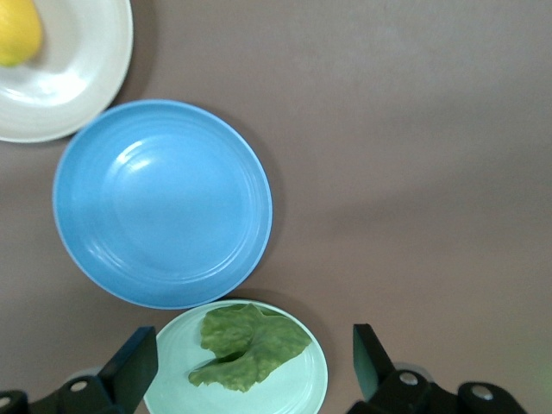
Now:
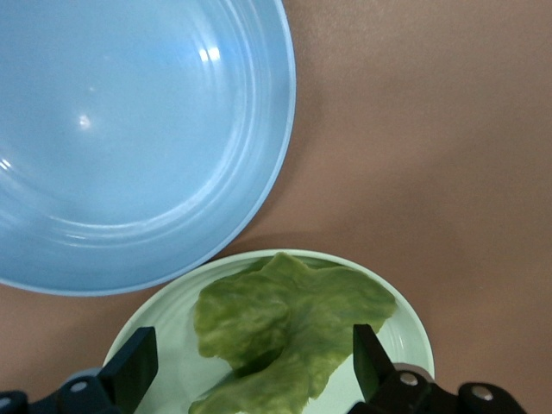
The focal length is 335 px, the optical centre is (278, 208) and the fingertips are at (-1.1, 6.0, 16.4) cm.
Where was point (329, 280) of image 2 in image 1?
[276, 320]
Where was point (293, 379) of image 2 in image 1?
[248, 369]
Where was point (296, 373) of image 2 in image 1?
[250, 366]
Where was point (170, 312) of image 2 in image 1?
[188, 321]
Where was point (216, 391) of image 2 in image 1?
[205, 368]
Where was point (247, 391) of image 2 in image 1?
[222, 371]
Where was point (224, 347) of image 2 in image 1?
[214, 345]
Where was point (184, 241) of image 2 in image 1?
[204, 286]
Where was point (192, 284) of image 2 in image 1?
[204, 309]
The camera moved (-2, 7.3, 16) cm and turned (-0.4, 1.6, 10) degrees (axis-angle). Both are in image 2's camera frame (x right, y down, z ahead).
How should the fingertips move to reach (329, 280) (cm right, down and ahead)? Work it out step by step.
In image 1: (276, 320)
Lens distortion: small
Corrected for the turn = (276, 320) rotated by (0.4, -1.6, -10) degrees = (286, 317)
Parallax in x = 286 - 329 = -43 px
Pixels from centre = 286 - 278 = 8 px
Depth = (focal length * move right - pixels from centre * move ahead) / parallax = (335 * (-2) - 8 * 16) / (-43) = (-670 - 128) / (-43) = -798 / (-43) = 18.6 cm
Right of the camera = (x - centre x) * depth / focal length = (329 - 278) * 18.6 / 335 = 2.8 cm
Down from the camera = (y - centre y) * depth / focal length = (280 - 208) * 18.6 / 335 = 4.0 cm
Offset = (right, down, depth) - fingertips = (2.8, 4.0, 18.6) - (-1.1, 6.0, 16.4) = (3.9, -2.0, 2.2) cm
Between the fingers? no
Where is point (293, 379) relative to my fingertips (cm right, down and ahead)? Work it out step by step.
In image 1: (248, 369)
Lens distortion: small
Corrected for the turn = (248, 369) rotated by (0.4, -1.6, -10) degrees = (267, 370)
Parallax in x = 267 - 293 = -26 px
Pixels from centre = 267 - 278 = -11 px
Depth = (focal length * move right - pixels from centre * move ahead) / parallax = (335 * (-2) - (-11) * 16) / (-26) = (-670 - (-176)) / (-26) = -494 / (-26) = 19.0 cm
Right of the camera = (x - centre x) * depth / focal length = (293 - 278) * 19.0 / 335 = 0.9 cm
Down from the camera = (y - centre y) * depth / focal length = (379 - 208) * 19.0 / 335 = 9.7 cm
Offset = (right, down, depth) - fingertips = (0.9, 9.7, 19.0) - (-1.1, 6.0, 16.4) = (2.0, 3.7, 2.6) cm
Between the fingers? no
